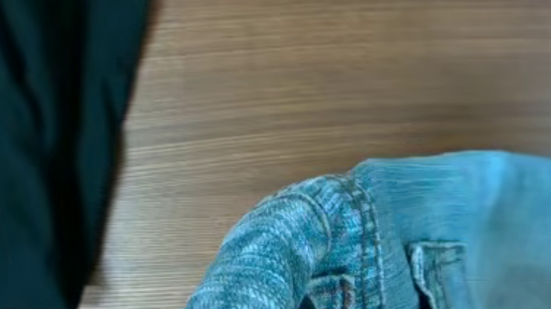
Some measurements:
- Need the closer of the spot at column 460, row 28 and the spot at column 544, row 232 to the camera. Reply in plain English.
- Looks like the spot at column 544, row 232.
- depth from camera for the spot at column 132, row 101
[centimetres] Reply in plain English.
- I'd estimate 35.6 cm.
- Can you estimate how far the spot at column 132, row 101 is from the spot at column 295, row 308? [centimetres] Reply in plain English.
- Looks like 30.1 cm.
- From the camera, how far is the spot at column 318, row 22? [centimetres] Reply in plain English.
- I'd say 37.3 cm.
- Estimate how far from the lens the spot at column 200, row 192 is. [centimetres] Reply in plain English.
- It's 35.0 cm away.
- Depth of the spot at column 295, row 308 from the viewer? [centimetres] Reply in plain English.
- 8.4 cm.
- i need the depth for the spot at column 172, row 69
[centimetres] Reply in plain English.
- Maybe 36.1 cm.
- What is the Euclidean distance between the spot at column 544, row 232 and the spot at column 200, row 192? [centimetres] Reply in plain English.
- Straight line: 24.0 cm.
